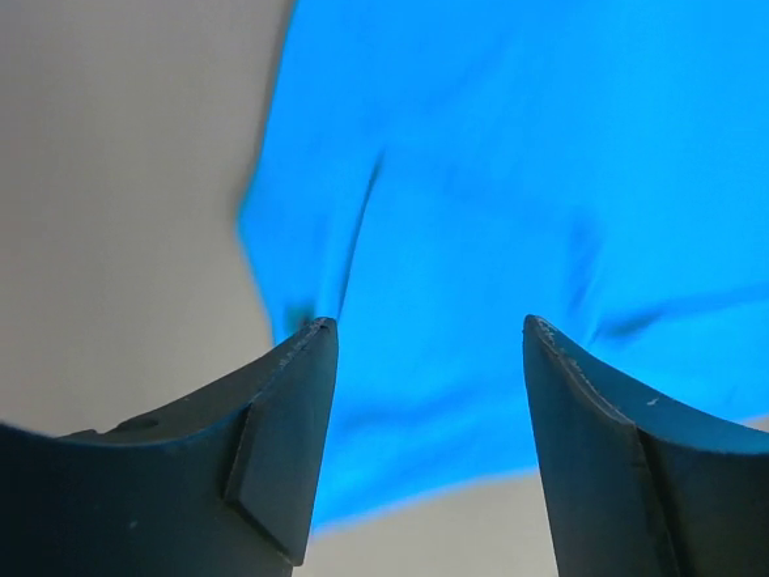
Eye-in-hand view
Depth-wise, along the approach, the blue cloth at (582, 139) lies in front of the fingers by 7.7 inches.
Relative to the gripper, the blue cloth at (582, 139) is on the right.
